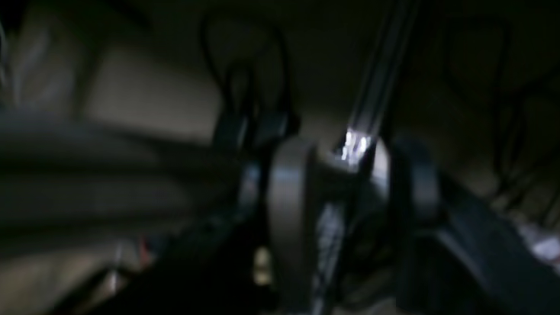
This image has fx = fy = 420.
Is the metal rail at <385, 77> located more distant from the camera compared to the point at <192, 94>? no
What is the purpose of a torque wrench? A torque wrench is used to tighten a fastener to a specified torque.
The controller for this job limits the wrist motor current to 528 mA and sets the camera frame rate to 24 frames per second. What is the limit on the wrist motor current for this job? 528 mA
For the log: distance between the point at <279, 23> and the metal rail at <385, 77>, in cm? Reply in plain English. Best guess: 23.1 cm.
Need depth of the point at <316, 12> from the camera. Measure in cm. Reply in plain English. About 75.0 cm.
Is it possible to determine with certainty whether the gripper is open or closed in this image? No, the image is too dark and blurred to determine the state of the gripper with certainty.
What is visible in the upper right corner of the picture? Dark, looping cables
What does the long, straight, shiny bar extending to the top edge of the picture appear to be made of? The bar appears to be made of metal.
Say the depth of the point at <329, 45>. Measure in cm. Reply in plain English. Looks like 73.8 cm.
